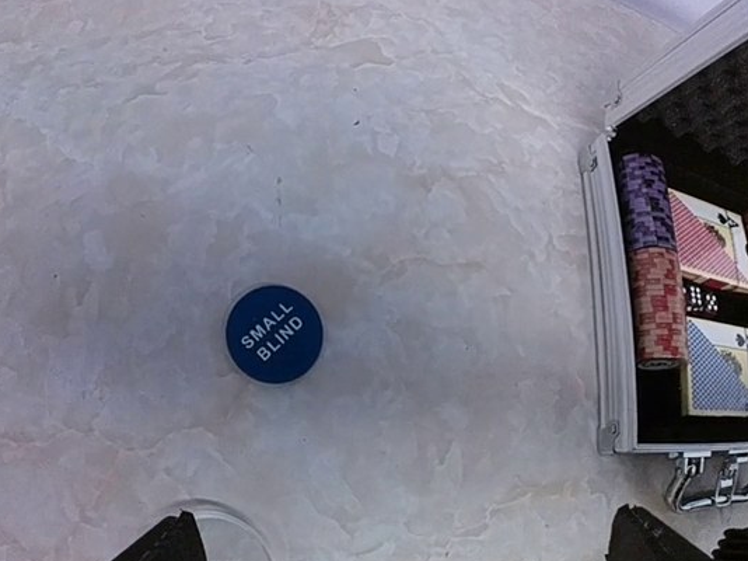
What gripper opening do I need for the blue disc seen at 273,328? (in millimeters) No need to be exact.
48 millimeters.
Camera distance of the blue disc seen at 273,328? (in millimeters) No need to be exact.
238 millimeters.
